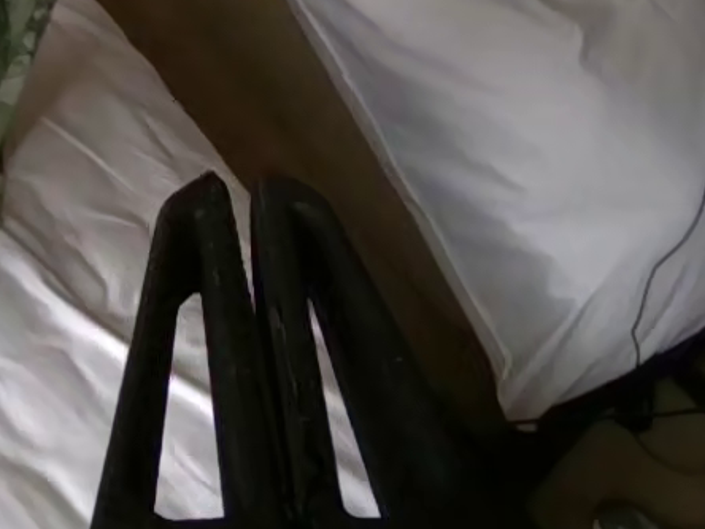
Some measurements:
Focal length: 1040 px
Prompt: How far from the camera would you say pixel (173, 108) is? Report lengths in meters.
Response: 0.858 m

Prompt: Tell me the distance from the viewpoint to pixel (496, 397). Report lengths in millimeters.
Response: 1492 mm

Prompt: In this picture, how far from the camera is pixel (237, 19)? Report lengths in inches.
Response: 62.7 in

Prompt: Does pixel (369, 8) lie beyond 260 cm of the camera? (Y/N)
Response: N

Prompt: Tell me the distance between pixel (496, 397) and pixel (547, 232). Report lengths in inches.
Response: 11.3 in

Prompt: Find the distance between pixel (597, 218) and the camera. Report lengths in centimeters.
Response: 128.8 cm

